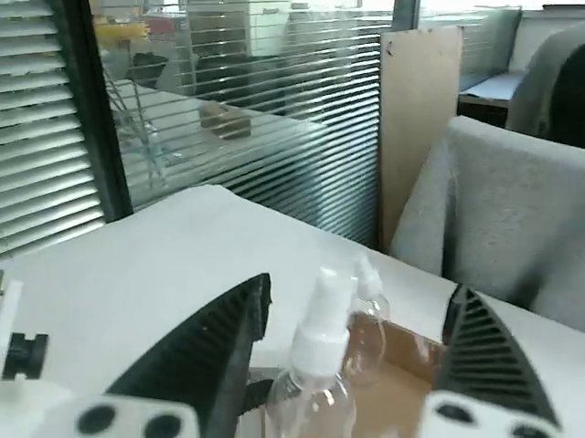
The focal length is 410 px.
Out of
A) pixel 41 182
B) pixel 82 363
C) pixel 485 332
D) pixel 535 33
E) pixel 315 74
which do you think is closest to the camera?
pixel 485 332

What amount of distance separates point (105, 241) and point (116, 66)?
31.3 cm

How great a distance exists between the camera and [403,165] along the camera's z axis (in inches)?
59.77

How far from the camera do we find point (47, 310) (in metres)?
0.533

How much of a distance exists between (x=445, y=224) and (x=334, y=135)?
2.379 ft

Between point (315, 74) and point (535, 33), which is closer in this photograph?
point (315, 74)

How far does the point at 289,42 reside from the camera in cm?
101.7

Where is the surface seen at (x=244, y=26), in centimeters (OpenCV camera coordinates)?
(-12.4, -42.5, 90.7)

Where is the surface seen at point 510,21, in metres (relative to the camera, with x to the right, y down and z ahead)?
(1.001, -0.947, 1.973)

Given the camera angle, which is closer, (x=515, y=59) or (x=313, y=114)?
(x=313, y=114)

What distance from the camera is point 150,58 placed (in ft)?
2.544

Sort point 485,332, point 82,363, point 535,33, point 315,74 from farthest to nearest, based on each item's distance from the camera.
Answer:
point 535,33 → point 315,74 → point 82,363 → point 485,332

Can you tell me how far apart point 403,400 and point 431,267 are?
24.6 cm

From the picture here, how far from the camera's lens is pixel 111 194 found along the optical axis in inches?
29.81

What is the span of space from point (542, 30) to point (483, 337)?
246.6 centimetres

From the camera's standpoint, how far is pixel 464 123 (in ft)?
1.704

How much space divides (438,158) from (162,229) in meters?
0.465

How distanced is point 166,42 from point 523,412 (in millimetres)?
860

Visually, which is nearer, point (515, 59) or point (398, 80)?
point (398, 80)

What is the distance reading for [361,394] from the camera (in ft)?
1.347

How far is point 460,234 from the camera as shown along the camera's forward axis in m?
0.578

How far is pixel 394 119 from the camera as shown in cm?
137.7

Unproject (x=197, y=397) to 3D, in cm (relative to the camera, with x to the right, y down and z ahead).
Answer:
(-2.0, 3.5, 8.1)
